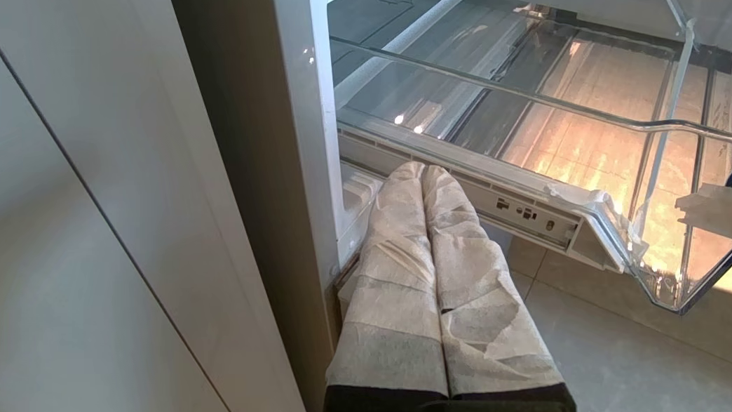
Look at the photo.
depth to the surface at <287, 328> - 41.4 cm
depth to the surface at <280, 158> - 27.4 cm
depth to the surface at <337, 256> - 37.6 cm
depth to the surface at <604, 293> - 131.7 cm
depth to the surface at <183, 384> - 29.5 cm
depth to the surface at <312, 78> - 26.0 cm
